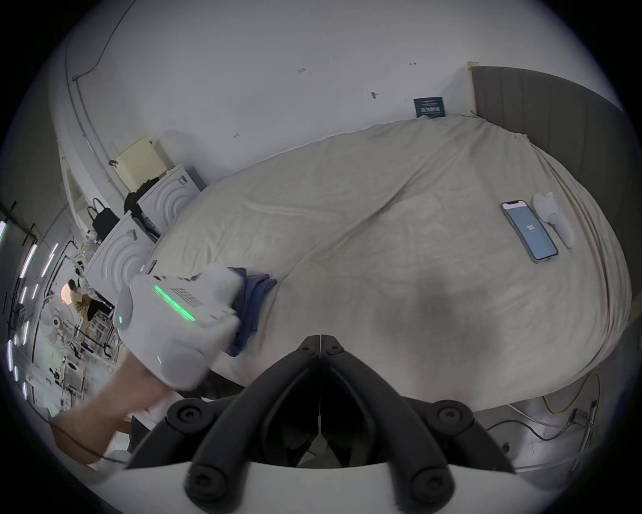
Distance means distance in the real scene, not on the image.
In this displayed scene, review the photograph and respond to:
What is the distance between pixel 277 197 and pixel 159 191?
1301mm

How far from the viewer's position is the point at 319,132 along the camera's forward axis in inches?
41.79

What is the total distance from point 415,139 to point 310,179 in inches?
16.29

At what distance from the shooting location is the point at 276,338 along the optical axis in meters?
0.285

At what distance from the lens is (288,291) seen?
0.337m

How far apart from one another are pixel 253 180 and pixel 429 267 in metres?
0.863

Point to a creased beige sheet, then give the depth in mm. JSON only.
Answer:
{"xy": [382, 243], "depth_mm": 325}

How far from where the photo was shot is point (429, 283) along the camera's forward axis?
9.63 inches

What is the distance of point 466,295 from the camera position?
0.209 meters

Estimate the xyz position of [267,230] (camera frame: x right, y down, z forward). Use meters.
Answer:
(-0.142, -0.070, 0.486)

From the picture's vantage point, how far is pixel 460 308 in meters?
0.203

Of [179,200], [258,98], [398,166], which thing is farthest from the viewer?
[179,200]

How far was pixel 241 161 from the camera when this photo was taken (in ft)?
4.384

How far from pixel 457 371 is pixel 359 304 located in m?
0.166

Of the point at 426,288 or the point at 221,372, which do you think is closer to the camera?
the point at 426,288

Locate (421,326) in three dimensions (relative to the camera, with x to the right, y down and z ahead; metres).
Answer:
(0.130, 0.090, 0.214)

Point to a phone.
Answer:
[529,230]

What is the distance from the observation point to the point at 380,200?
39.5 cm

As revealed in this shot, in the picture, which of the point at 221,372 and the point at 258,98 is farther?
the point at 258,98
